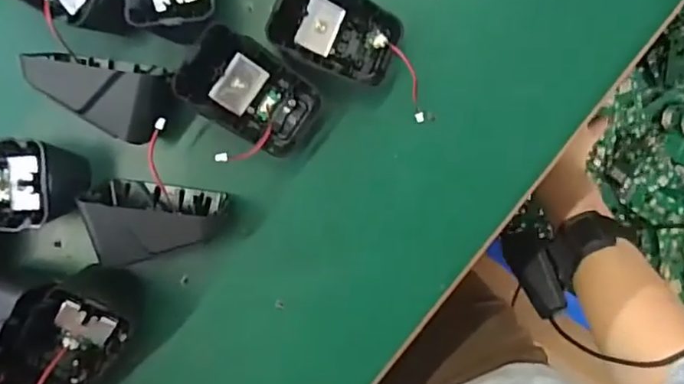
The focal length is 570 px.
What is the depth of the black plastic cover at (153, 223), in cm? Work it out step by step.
Opposite edges: (88, 234), (226, 193)
Actual size ≈ 7.5 cm
Size in pixels = sqrt((226 - 88)^2 + (234 - 193)^2) = 144 px
Depth = focal length * actual size / size in pixels = 570 * 7.5 / 144 = 29.7 cm
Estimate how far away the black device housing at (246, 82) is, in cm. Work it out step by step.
Opposite edges: (194, 53), (306, 136)
Actual size ≈ 7.3 cm
Size in pixels = sqrt((306 - 194)^2 + (136 - 53)^2) = 139 px
Depth = focal length * actual size / size in pixels = 570 * 7.3 / 139 = 29.9 cm
